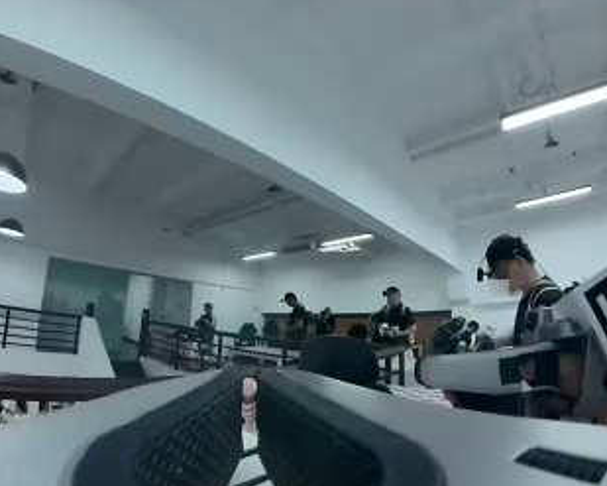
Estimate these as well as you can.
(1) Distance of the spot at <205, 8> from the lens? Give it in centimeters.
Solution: 150.3
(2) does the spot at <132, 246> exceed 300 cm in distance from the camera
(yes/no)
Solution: yes
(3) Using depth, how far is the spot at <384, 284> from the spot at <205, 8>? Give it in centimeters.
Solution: 609.7
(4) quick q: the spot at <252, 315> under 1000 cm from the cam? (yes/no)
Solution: yes
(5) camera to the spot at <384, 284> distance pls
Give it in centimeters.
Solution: 658.1
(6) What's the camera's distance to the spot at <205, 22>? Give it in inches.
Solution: 58.4
